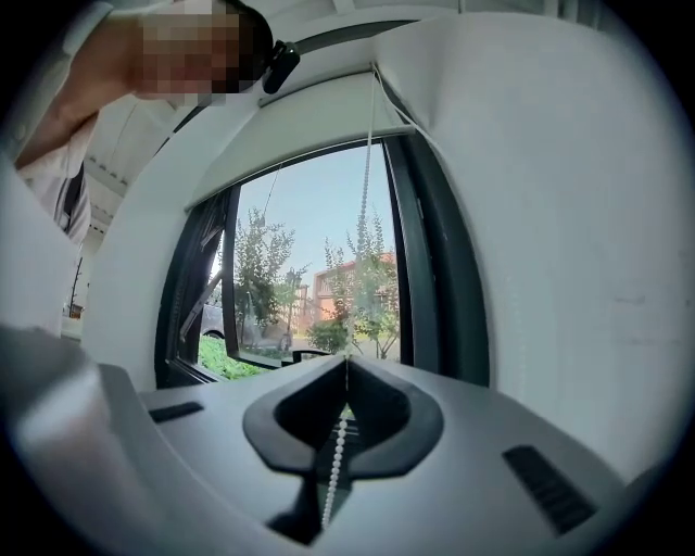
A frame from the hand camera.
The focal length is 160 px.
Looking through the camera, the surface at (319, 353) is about 46 cm away.
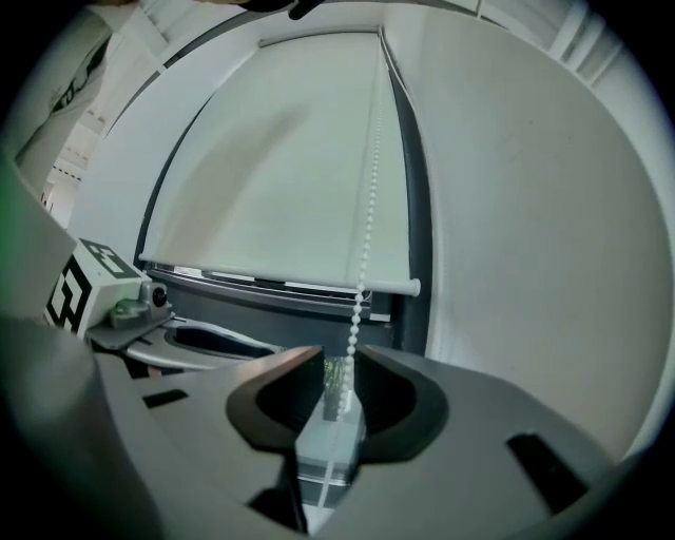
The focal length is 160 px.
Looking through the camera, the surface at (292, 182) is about 25 cm away.
